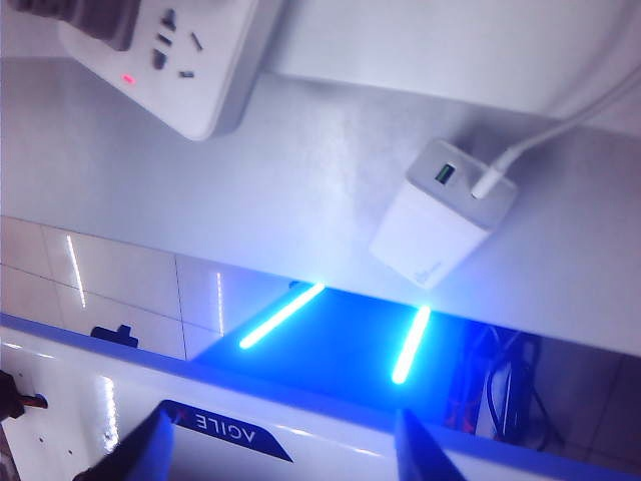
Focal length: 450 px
> Say the depth of the spot at 331,62.
7.6 inches
> For my depth test, please say which of the spot at 318,89 and the charger at 441,214 is the farther object.
the spot at 318,89
> Depth difference? the spot at 583,456 vs. the socket at 191,60.
36.4 inches
> How far from the camera would you say the spot at 447,94 is?
7.0 inches
> From this vantage point, how far off is the spot at 476,146?
9.2 inches
